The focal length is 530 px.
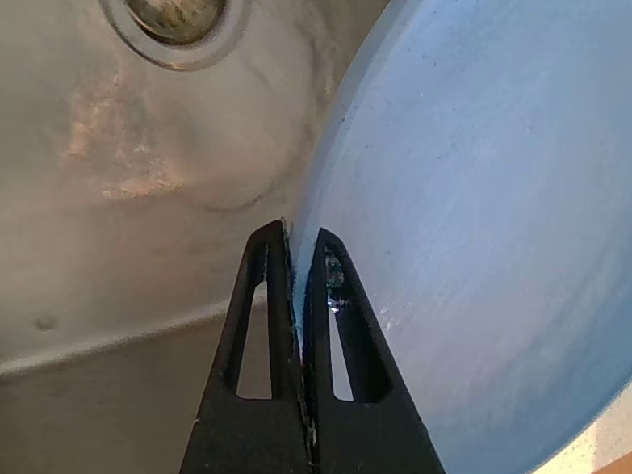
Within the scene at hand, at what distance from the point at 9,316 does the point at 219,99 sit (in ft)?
0.793

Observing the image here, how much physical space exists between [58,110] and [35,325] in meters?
0.169

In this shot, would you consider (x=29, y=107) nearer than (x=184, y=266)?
Yes

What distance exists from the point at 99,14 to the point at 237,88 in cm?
12.2

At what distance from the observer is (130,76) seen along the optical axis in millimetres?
387

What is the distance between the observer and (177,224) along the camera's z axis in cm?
43.5

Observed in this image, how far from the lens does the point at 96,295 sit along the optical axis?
1.338 feet

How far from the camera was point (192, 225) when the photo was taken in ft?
1.452

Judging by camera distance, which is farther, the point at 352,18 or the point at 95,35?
the point at 352,18

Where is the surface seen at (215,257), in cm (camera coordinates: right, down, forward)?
(-9.0, 1.8, 45.9)

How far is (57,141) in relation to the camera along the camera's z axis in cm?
36.7

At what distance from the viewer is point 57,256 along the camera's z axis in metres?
0.385

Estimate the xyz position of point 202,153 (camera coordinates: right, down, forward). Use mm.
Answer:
(-96, -70, 435)

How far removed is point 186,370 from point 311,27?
0.307m

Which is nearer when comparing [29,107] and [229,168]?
[29,107]

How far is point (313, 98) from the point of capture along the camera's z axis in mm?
483

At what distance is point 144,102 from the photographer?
39.8cm

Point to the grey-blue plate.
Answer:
(517, 224)
